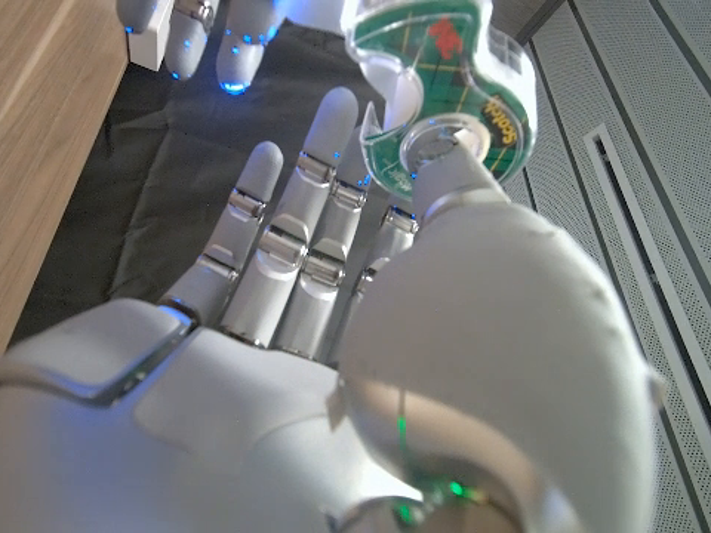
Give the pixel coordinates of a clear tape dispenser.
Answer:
(443, 86)

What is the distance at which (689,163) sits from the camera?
3.904 ft

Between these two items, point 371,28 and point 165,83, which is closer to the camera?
point 371,28

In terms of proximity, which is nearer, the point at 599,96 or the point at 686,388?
the point at 686,388

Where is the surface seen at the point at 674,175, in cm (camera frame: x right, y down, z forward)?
(102.2, -26.9, 121.2)

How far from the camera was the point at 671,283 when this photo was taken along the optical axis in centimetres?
113.2

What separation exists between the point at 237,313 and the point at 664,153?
1.617m

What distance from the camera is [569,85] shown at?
1668mm

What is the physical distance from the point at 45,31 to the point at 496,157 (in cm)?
41.5

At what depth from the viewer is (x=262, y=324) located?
10.1cm

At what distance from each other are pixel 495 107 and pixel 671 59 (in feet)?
5.708

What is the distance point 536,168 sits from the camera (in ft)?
5.593

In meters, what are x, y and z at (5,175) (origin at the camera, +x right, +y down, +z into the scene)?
(-0.314, -0.076, 0.262)

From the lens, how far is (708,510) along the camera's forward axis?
941 mm

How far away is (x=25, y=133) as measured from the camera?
0.924ft

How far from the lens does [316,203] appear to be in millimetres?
115

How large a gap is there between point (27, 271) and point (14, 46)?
0.683ft

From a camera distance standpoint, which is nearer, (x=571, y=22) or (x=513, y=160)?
(x=513, y=160)
